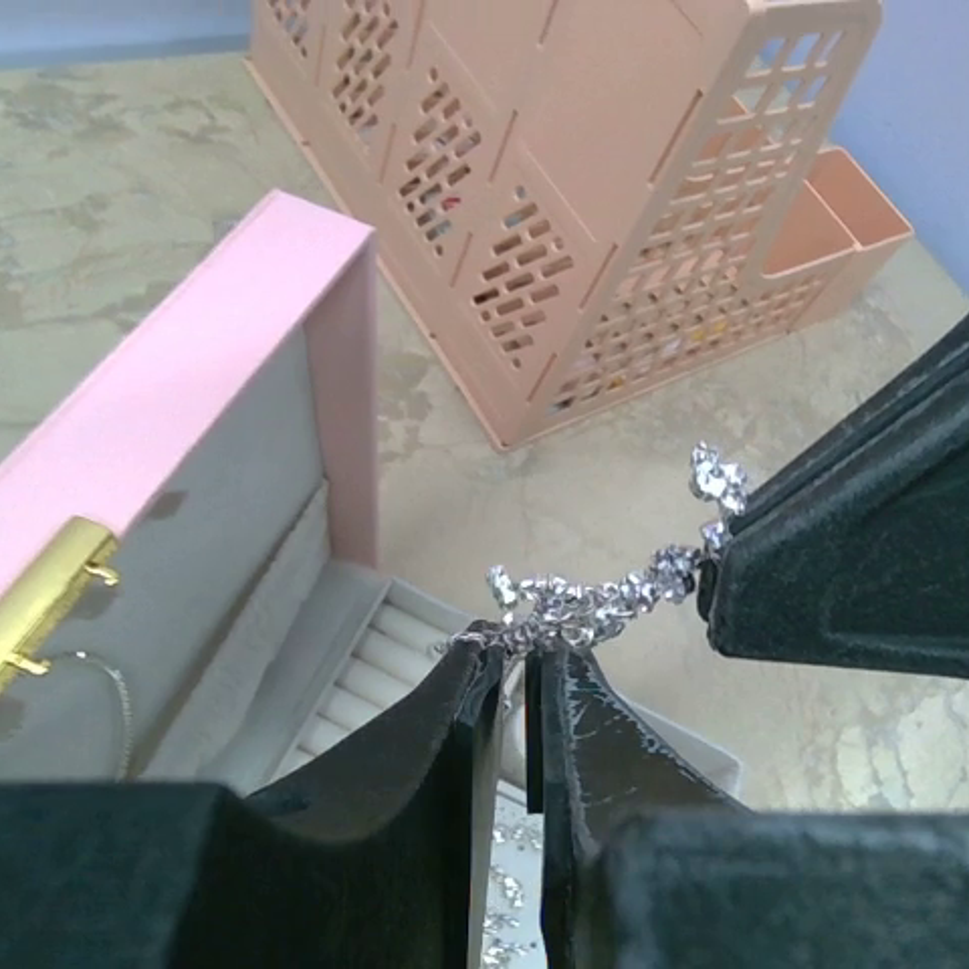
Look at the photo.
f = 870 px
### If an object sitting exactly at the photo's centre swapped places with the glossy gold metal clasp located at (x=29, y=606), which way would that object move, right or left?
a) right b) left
b) left

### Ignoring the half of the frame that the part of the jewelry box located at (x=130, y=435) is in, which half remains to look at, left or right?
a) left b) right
b) right

